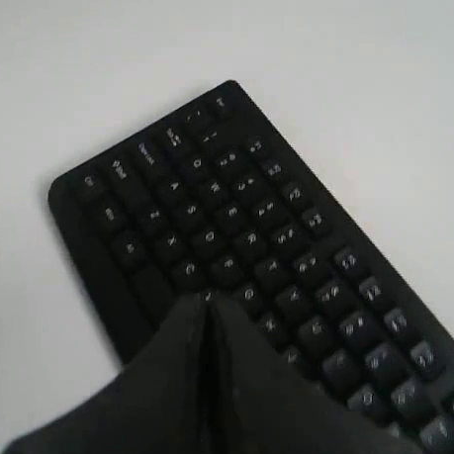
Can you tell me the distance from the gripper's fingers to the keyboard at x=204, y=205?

Approximately 16.4 centimeters.

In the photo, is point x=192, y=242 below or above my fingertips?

Above.

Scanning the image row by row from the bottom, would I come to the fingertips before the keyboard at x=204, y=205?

Yes.

